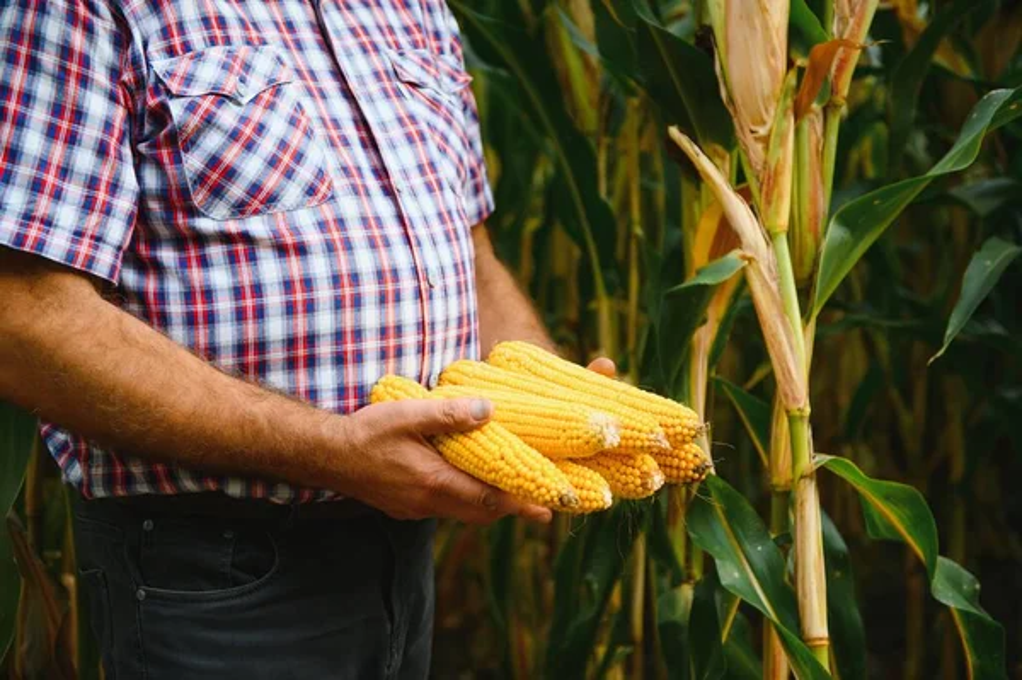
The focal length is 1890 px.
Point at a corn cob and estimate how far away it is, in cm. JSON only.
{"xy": [532, 386], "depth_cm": 149.9}
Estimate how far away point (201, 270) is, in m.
1.509
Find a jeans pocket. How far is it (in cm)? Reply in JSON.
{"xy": [205, 561], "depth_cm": 156.3}
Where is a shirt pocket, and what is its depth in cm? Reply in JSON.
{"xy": [242, 132], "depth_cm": 152.9}
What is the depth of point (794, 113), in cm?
167.3
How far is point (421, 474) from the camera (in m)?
1.459
